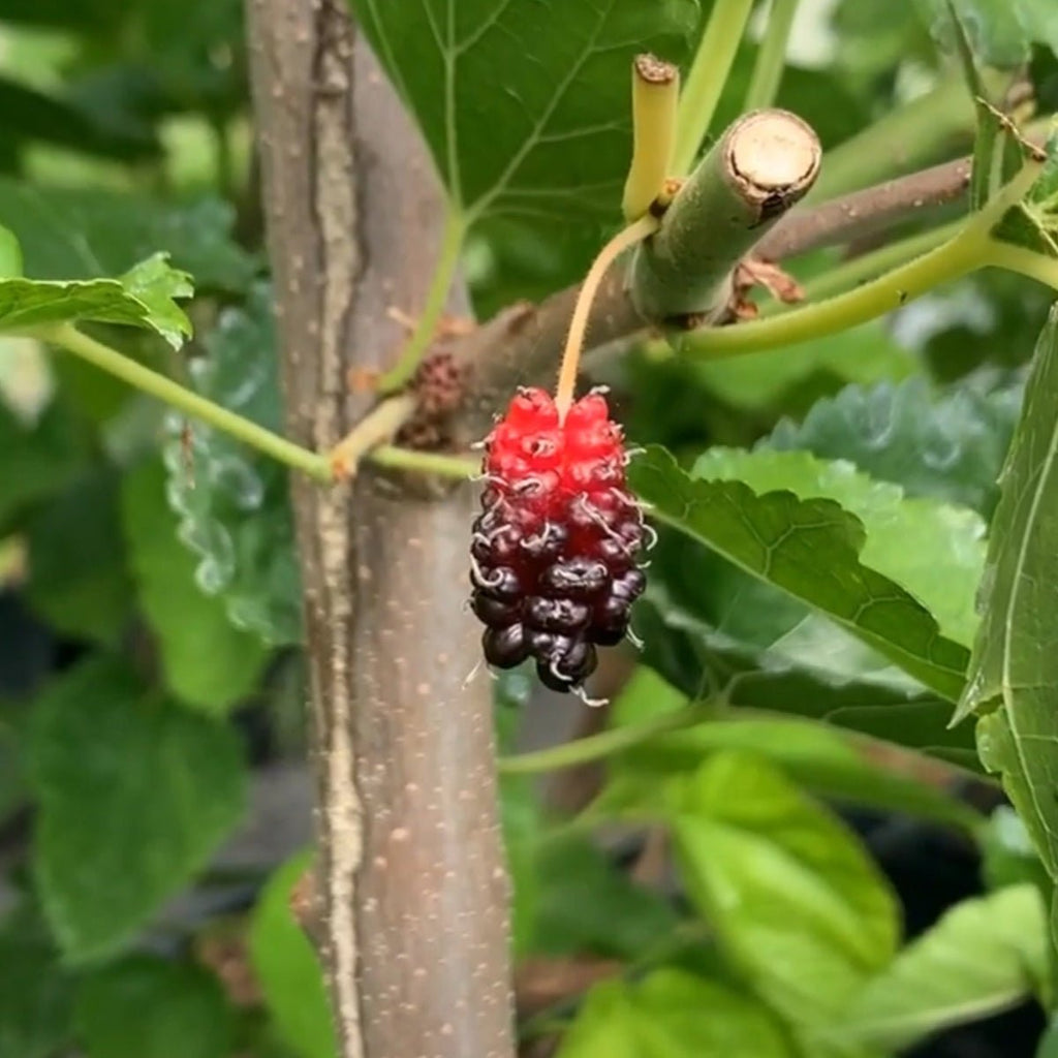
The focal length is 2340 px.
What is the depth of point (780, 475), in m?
0.221
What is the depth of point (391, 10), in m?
0.203
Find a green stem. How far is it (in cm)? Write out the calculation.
Location: (846, 303)
Edges: (681, 351), (984, 250)
Size in the image = sqrt((984 - 681)^2 + (351 - 250)^2) = 319 px
Actual size ≈ 2.5 cm
Depth = focal length * actual size / size in the image = 2340 * 2.5 / 319 = 18.3 cm
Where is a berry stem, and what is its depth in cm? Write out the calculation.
Location: (586, 302)
Edges: (559, 417), (648, 213)
Size in the image = sqrt((648 - 559)^2 + (417 - 213)^2) = 223 px
Actual size ≈ 1.7 cm
Depth = focal length * actual size / size in the image = 2340 * 1.7 / 223 = 17.8 cm
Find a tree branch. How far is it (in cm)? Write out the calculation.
Location: (615, 314)
Edges: (467, 378), (966, 166)
Size in the image = sqrt((966 - 467)^2 + (378 - 166)^2) = 542 px
Actual size ≈ 4.9 cm
Depth = focal length * actual size / size in the image = 2340 * 4.9 / 542 = 21.2 cm
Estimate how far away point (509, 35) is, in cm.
20.2
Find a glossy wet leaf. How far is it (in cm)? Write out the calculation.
Location: (237, 481)
Edges: (227, 310), (250, 630)
Size in the image = sqrt((250 - 227)^2 + (630 - 310)^2) = 321 px
Actual size ≈ 3.7 cm
Depth = focal length * actual size / size in the image = 2340 * 3.7 / 321 = 27.0 cm
